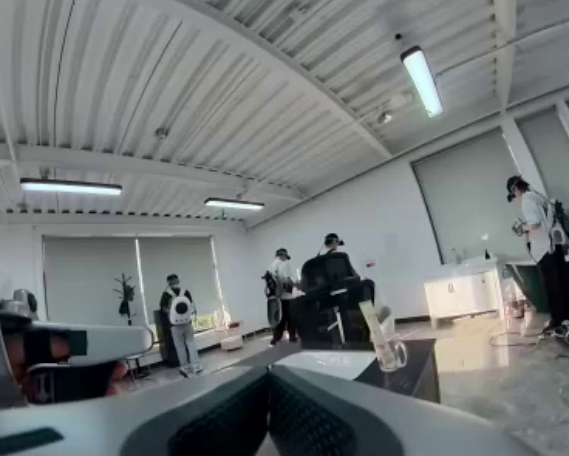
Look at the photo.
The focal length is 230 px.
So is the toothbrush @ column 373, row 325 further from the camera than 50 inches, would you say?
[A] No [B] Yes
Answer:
A
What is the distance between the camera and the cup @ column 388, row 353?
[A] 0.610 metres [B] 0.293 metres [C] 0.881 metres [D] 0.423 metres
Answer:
A
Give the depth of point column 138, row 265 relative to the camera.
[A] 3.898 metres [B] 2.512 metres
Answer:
A
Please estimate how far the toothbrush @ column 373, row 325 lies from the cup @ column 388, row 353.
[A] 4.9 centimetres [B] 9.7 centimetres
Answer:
B
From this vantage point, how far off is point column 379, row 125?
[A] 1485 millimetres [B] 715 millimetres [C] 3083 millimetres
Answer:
C
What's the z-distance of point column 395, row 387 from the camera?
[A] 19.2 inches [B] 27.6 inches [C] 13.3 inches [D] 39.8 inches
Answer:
A
